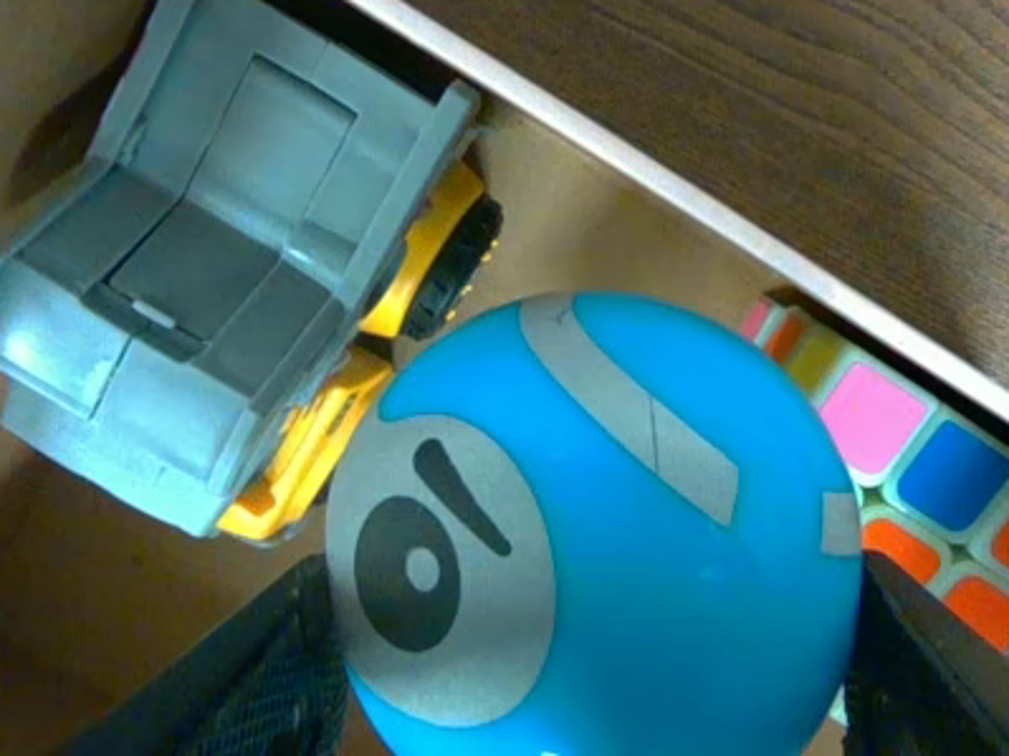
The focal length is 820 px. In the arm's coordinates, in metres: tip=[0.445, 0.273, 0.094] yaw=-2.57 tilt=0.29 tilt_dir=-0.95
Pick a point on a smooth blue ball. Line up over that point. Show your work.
Smooth blue ball: at (603, 476)
Going straight down, the gripper lands at: (567, 598)
Gap right in the picture ≈ 0.003 m
Gap up in the picture ≈ 0.022 m
Picture right, in the arm's axes = (cos(yaw), sin(yaw)) = (cos(-2.57), sin(-2.57)) = (-0.841, -0.541)
Picture up, in the arm's axes = (-sin(yaw), cos(yaw)) = (0.541, -0.841)
Move = gap right × picture right + gap up × picture up = 0.003 × (-0.841, -0.541) + 0.022 × (0.541, -0.841) = (0.009, -0.020) m
New position = tip + move = (0.445, 0.273) + (0.009, -0.020) = (0.454, 0.253) m
Distance to move = √(0.009² + (-0.020)²) = 0.022 m
Lined up before moving (within 0.02 m)? 0.022 ≥ 0.02, so no
